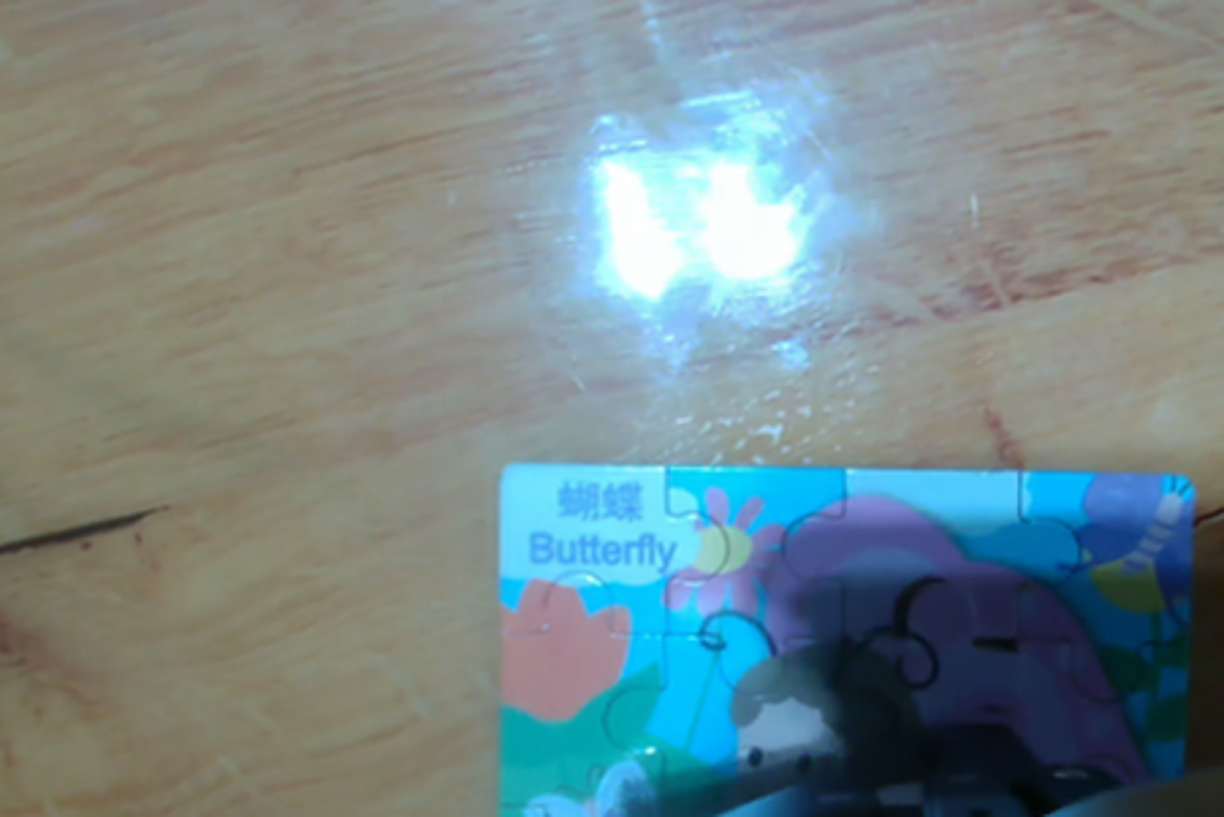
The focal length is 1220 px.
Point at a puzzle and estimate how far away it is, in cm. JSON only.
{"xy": [774, 617], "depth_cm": 21.6}
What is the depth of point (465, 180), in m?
0.214
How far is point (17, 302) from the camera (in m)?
0.216
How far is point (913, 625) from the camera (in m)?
0.216
